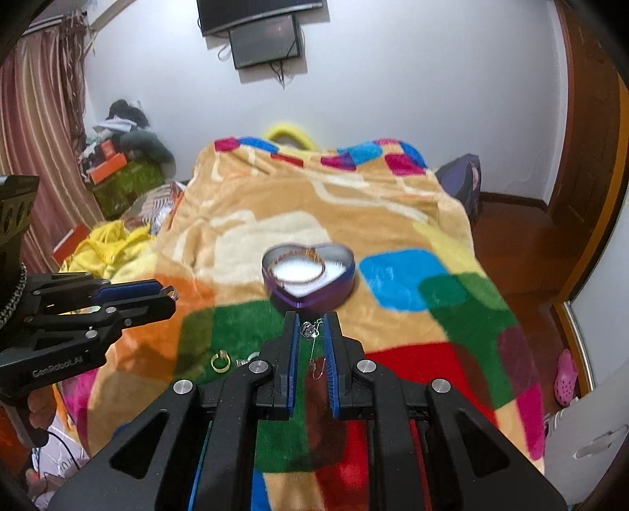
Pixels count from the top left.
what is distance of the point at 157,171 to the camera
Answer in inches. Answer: That's 60.4 inches.
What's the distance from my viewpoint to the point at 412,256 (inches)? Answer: The point at 412,256 sits about 11.1 inches away.
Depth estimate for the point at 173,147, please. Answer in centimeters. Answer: Around 147.2 centimeters.
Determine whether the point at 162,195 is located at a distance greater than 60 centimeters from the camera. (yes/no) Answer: yes
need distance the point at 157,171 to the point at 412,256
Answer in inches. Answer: 75.5 inches
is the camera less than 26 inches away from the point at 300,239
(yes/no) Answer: yes
